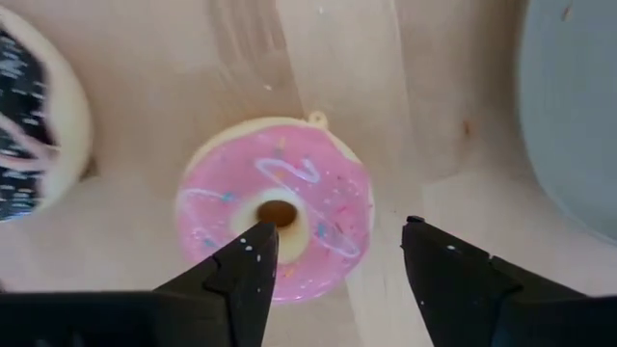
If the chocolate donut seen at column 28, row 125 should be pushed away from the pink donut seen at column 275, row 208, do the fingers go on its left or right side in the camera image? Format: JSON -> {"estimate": "right"}
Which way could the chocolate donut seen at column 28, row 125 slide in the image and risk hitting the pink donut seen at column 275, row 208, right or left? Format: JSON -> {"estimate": "right"}
